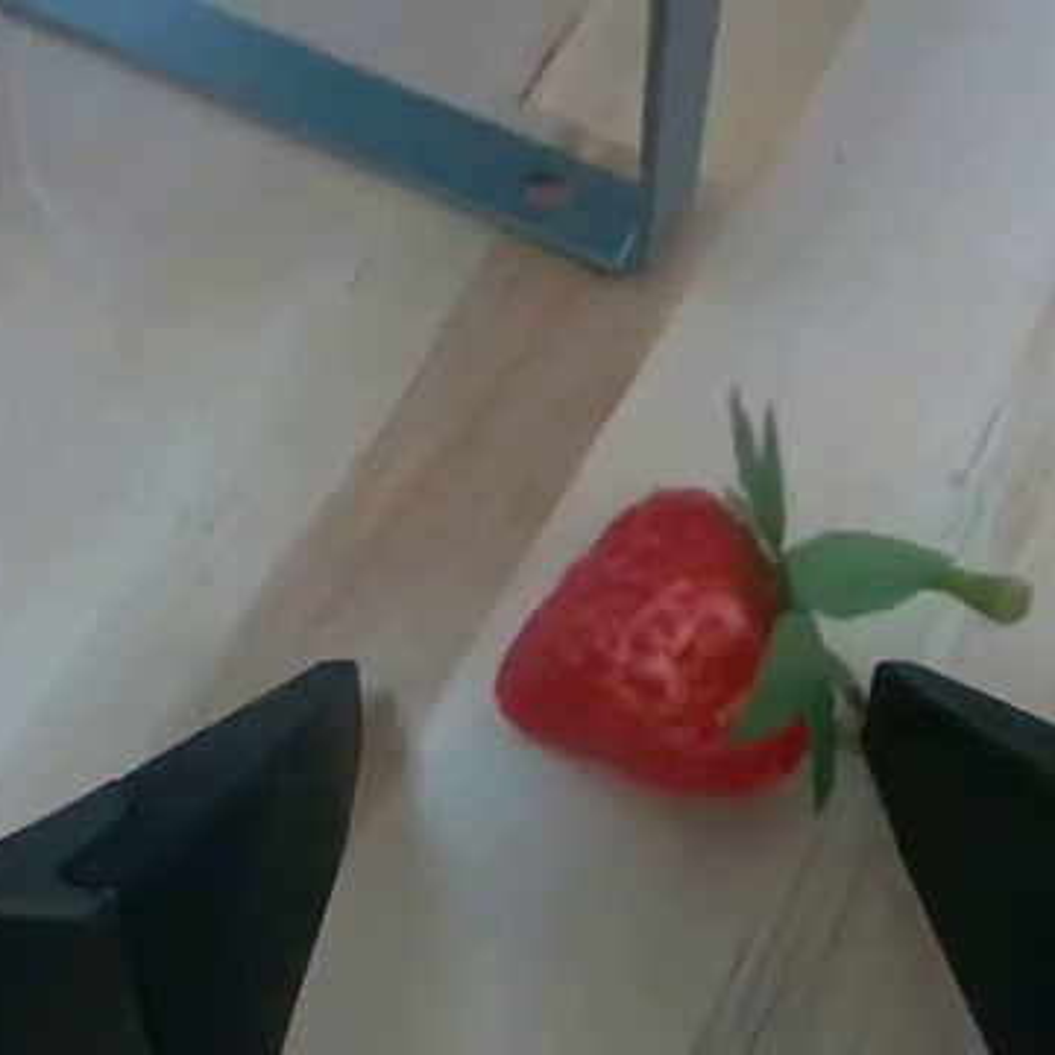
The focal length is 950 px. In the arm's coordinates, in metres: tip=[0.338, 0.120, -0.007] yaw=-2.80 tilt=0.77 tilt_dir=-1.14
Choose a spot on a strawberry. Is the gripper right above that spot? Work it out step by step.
Strawberry: at (666, 646)
Spot straight below the gripper: (636, 702)
Error right in the image ~ 0.003 m
Error up in the image ~ -0.001 m
Image right, in the arm's axes = (cos(yaw), sin(yaw)) = (cos(-2.80), sin(-2.80)) = (-0.942, -0.335)
Image up, in the arm's axes = (-sin(yaw), cos(yaw)) = (0.335, -0.942)
Move = error right * image right + error up * image up = 0.003 * (-0.942, -0.335) + (-0.001) * (0.335, -0.942) = (-0.003, 0.000) m
Target = tip + move = (0.338, 0.120) + (-0.003, 0.000) = (0.335, 0.120) m
Length of the move = sqrt((-0.003)**2 + 0.000**2) = 0.003 m
Lined up (within 0.02 m)? 0.003 < 0.02, so yes
